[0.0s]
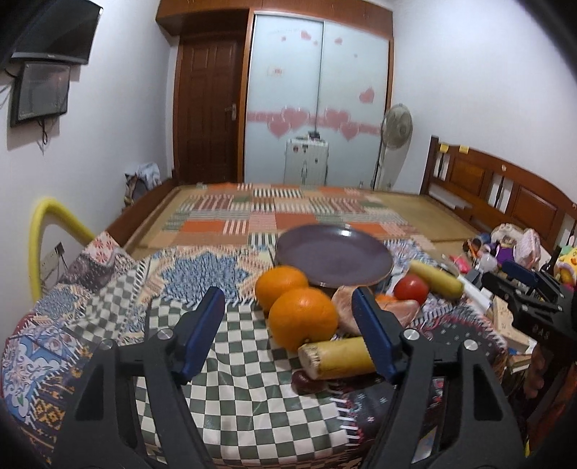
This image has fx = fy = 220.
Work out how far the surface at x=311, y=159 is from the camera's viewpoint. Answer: Roughly 1.788 meters from the viewpoint.
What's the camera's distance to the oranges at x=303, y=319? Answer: Somewhere near 0.181 meters.
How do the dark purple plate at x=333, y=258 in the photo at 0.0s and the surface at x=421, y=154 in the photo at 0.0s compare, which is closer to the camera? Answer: Looks like the dark purple plate at x=333, y=258 in the photo at 0.0s.
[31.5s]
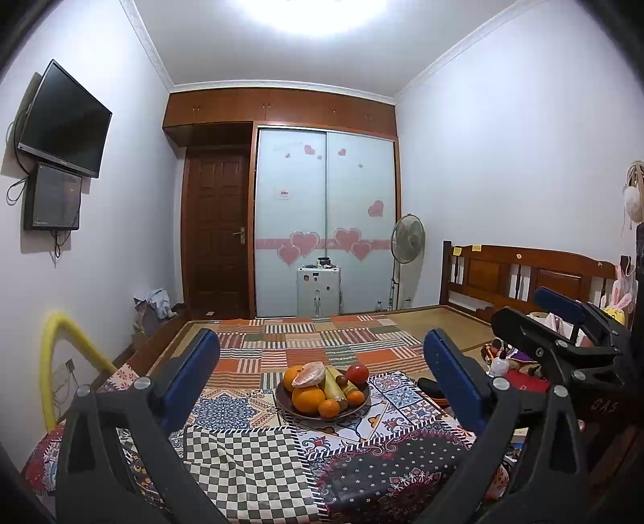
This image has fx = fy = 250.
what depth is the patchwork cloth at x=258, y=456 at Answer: Maybe 0.289 meters.
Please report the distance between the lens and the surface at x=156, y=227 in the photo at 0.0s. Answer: I'd say 0.802 meters.
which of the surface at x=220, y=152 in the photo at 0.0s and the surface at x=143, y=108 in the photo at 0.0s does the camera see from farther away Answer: It would be the surface at x=220, y=152 in the photo at 0.0s.
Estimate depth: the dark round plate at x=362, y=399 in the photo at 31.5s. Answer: About 0.414 meters from the camera.
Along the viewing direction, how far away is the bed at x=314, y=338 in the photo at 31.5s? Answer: 1.246 meters.
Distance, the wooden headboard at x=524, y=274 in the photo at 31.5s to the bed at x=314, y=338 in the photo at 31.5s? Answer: They're about 1.285 meters apart.
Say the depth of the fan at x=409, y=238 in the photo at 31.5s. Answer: Estimated at 2.023 meters.
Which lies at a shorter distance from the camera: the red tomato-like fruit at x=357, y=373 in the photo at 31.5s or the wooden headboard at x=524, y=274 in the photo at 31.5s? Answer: The red tomato-like fruit is in front.
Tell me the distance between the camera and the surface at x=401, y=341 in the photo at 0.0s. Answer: Depth: 0.066 meters.
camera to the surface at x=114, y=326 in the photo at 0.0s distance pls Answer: Its depth is about 0.215 meters.
